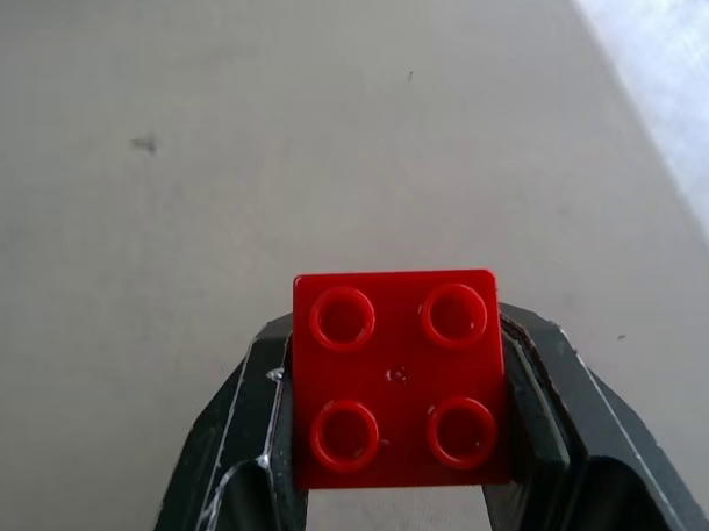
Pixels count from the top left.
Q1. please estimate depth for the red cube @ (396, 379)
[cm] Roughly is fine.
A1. 7 cm

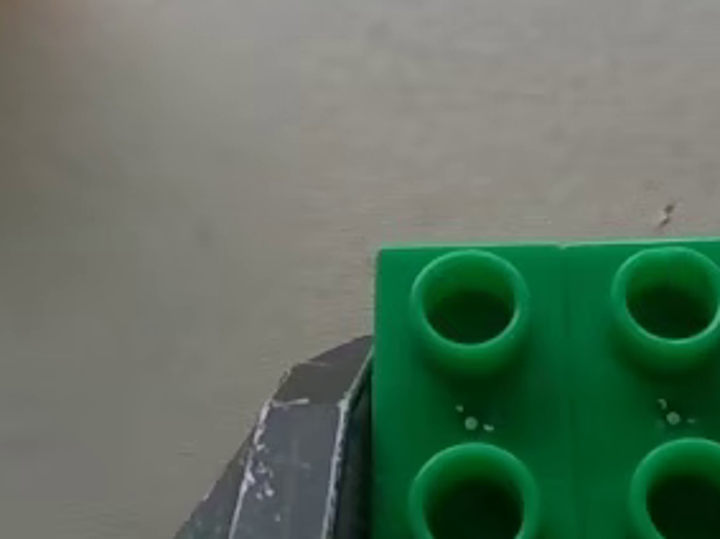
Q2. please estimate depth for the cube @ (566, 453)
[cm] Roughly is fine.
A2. 7 cm

